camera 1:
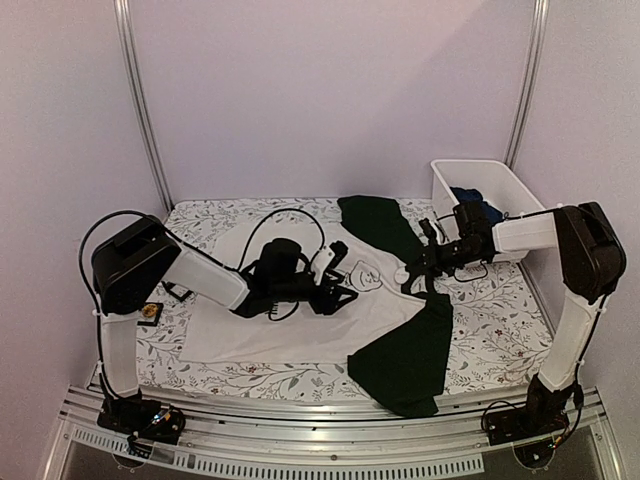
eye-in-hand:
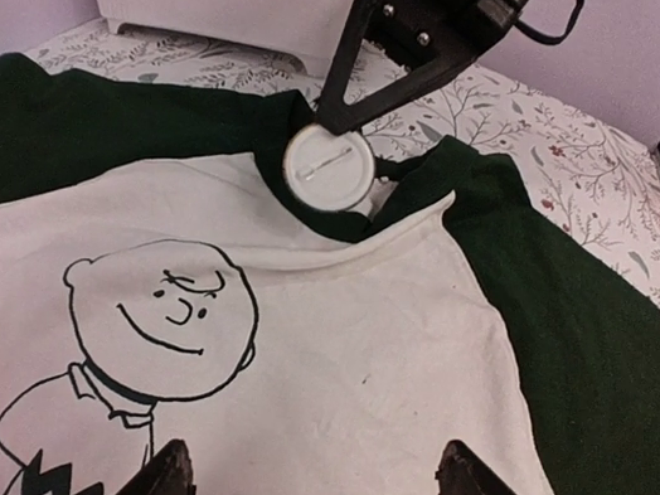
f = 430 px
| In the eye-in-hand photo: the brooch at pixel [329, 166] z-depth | 7.7 in. |
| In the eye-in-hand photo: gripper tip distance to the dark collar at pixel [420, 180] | 7.3 in. |
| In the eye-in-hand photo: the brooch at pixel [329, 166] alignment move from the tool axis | 0.2 in right / 1.5 in up. |
